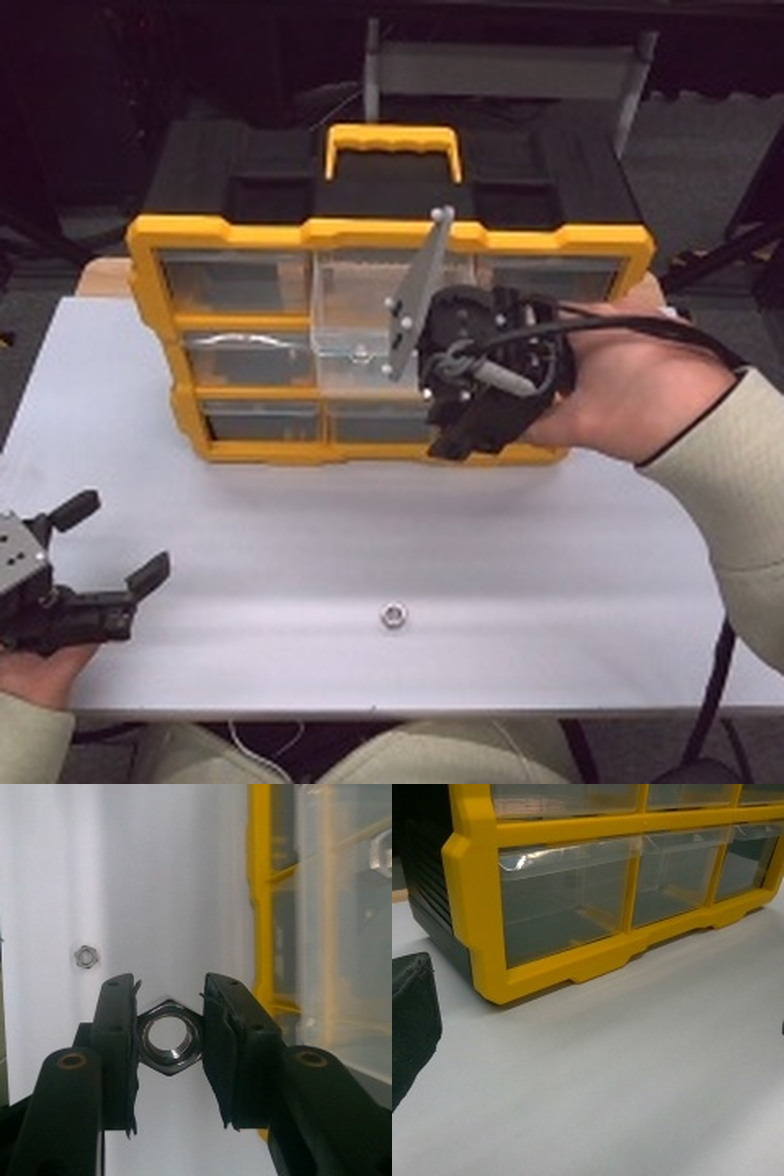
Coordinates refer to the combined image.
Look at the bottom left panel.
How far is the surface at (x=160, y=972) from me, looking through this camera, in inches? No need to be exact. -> The depth is 14 in.
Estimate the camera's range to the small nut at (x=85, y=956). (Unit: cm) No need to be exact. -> Depth: 34 cm.
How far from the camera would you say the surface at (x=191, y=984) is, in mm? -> It's about 369 mm away.
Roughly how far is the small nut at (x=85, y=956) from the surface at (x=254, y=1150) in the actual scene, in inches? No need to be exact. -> Just about 11 in.
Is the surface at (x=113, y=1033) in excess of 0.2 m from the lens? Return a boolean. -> False
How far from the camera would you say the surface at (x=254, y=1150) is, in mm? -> 394 mm.
